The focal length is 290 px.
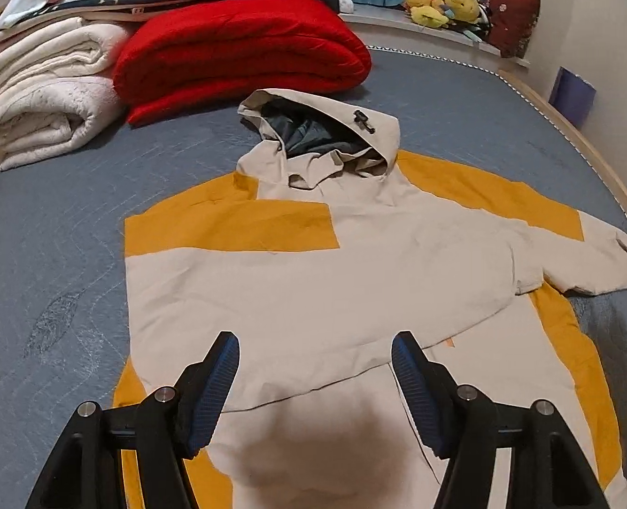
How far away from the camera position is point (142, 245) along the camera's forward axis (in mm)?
315

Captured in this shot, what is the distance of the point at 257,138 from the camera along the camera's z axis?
50.1cm

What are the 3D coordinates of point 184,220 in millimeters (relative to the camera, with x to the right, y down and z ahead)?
(-156, -41, 328)

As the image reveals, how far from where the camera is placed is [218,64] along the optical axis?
47.1 centimetres

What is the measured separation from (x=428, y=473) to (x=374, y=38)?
4.078ft

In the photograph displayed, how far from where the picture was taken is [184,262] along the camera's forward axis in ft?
0.973

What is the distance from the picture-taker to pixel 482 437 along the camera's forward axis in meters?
0.054

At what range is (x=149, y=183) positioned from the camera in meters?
0.426

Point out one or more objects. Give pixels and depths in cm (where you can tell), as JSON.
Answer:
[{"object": "folded red blanket", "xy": [241, 48], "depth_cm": 44.5}, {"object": "grey-blue bed cover", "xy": [44, 268]}]

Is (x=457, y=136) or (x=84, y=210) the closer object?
(x=84, y=210)

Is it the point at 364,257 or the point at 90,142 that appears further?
the point at 90,142

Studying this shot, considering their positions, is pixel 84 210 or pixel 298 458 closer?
pixel 298 458

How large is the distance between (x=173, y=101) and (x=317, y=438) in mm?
655

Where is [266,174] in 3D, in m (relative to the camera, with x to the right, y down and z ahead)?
(-0.061, -0.103, 0.365)

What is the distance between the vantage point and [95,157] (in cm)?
48.2

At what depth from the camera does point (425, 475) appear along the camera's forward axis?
0.629ft

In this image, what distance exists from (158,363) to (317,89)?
595mm

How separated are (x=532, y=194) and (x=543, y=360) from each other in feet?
1.074
